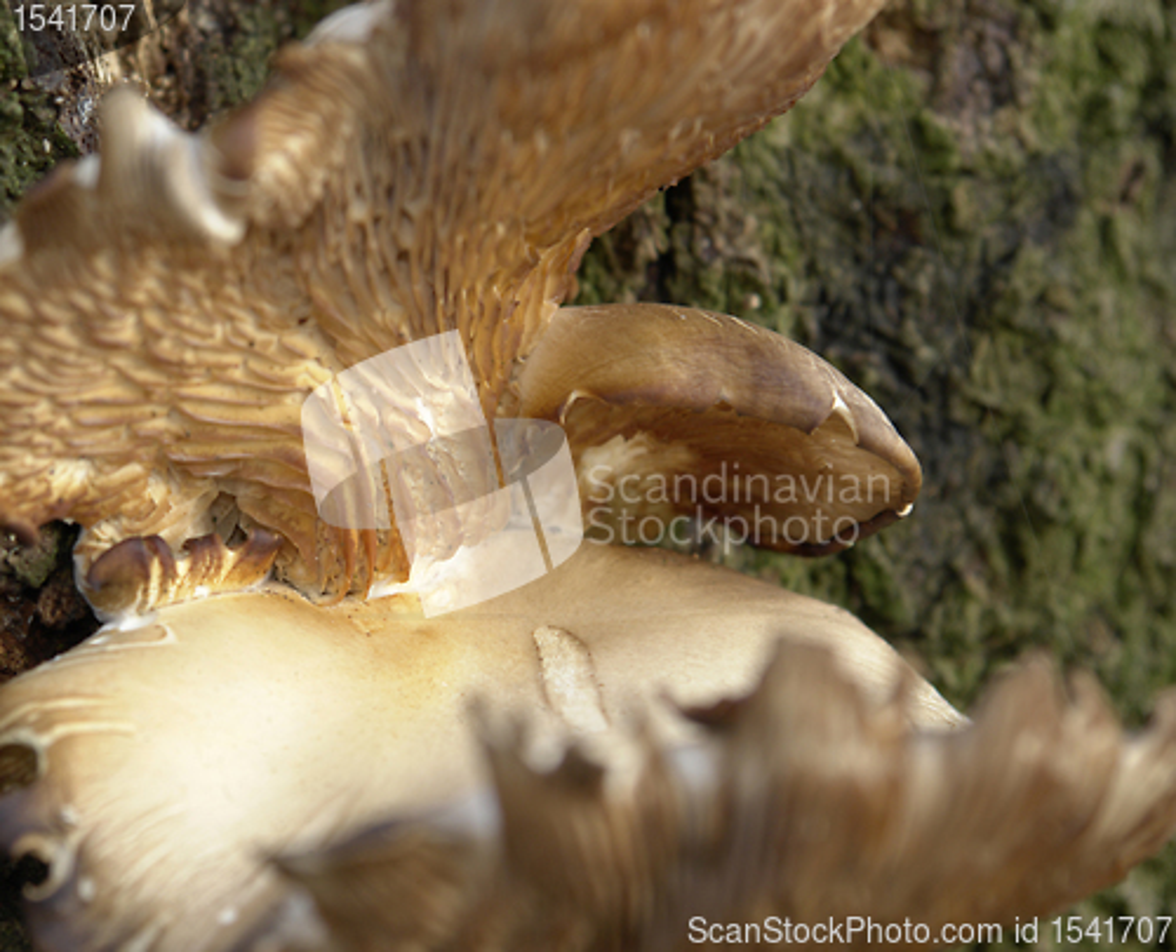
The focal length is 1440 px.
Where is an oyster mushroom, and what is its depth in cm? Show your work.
Pixel: (720, 424)
Endpoints: (532, 358), (913, 499)
Apparent size = √((913 − 532)² + (499 − 358)²) = 406 px
Physical size ≈ 4.3 cm
Depth = focal length × physical size / apparent size = 1440 × 4.3 / 406 = 15.3 cm
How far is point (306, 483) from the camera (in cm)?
14.0
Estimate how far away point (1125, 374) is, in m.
0.224
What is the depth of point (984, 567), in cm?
21.8
